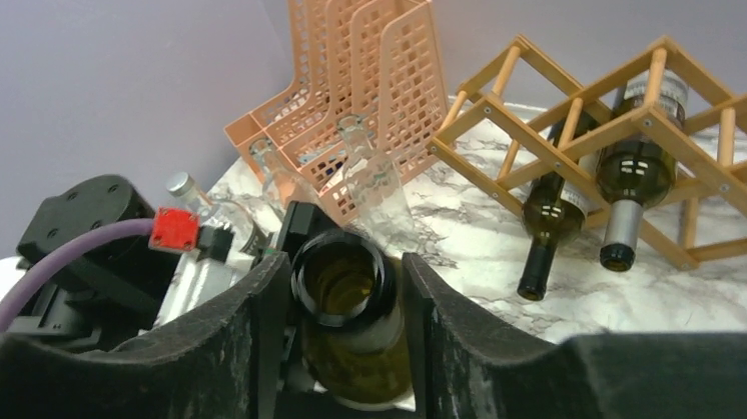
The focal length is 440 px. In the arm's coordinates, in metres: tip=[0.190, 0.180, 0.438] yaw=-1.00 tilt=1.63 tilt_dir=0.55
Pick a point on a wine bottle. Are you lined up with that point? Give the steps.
Wine bottle: at (556, 206)
Spot straight below the gripper: (347, 261)
Offset right in the picture ~ 0.152 m
Offset up in the picture ~ 0.265 m
Picture right, in the arm's axes = (cos(yaw), sin(yaw)) = (cos(-1.00), sin(-1.00)) = (0.540, -0.841)
Picture up, in the arm's axes = (-sin(yaw), cos(yaw)) = (0.841, 0.540)
Move = offset right * picture right + offset up * picture up = 0.152 * (0.540, -0.841) + 0.265 * (0.841, 0.540) = (0.305, 0.015) m
Goal = tip + move = (0.190, 0.180) + (0.305, 0.015) = (0.495, 0.195) m
Length of the move = sqrt(0.305**2 + 0.015**2) = 0.305 m
Lined up (within 0.02 m)? 0.305 >= 0.02, so no
